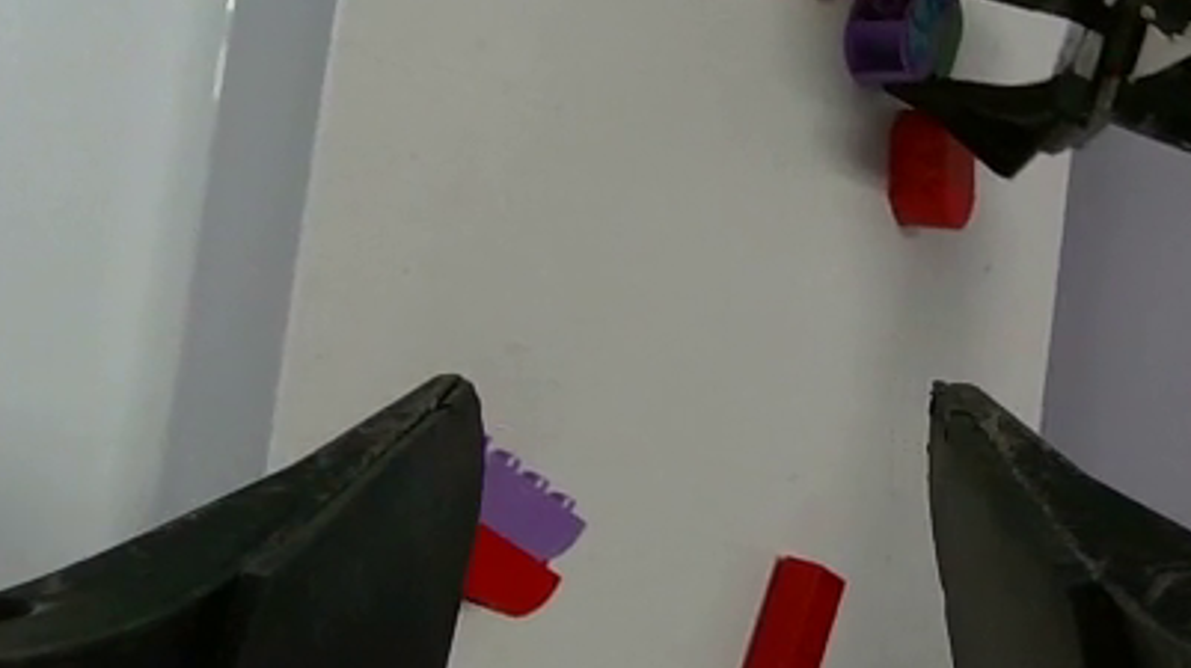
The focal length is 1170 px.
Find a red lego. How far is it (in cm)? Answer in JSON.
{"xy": [803, 592], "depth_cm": 54.4}
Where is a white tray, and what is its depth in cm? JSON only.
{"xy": [117, 84], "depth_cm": 27.4}
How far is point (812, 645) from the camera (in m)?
0.545
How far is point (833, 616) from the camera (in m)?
0.556
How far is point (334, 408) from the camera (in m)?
0.336
